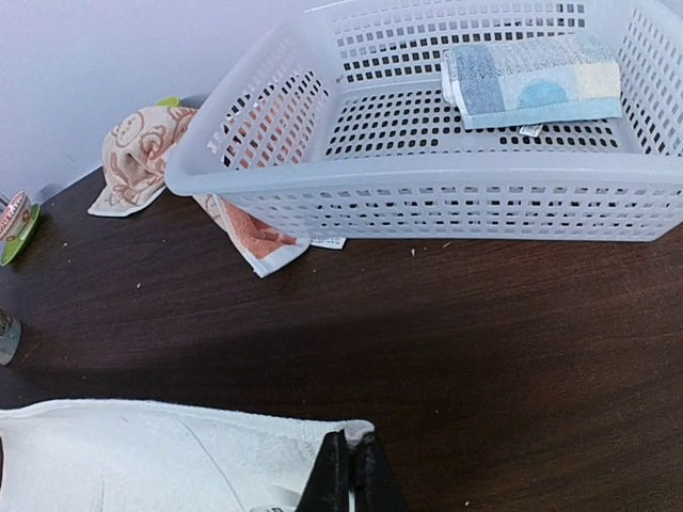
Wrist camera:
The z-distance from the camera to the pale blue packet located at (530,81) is 23 cm.
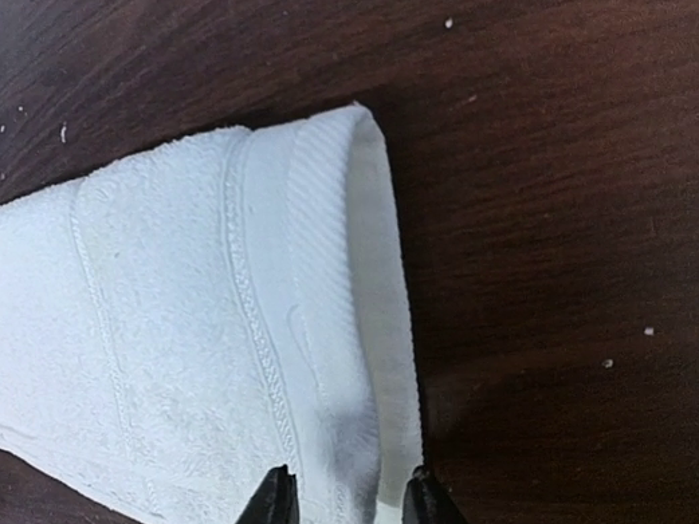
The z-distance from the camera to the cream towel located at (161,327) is 12 cm.
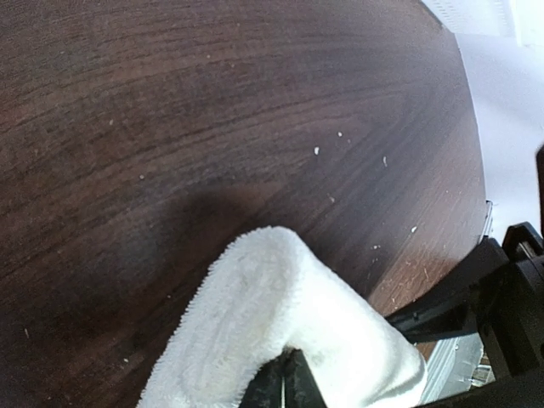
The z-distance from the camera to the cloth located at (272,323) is 8 cm.
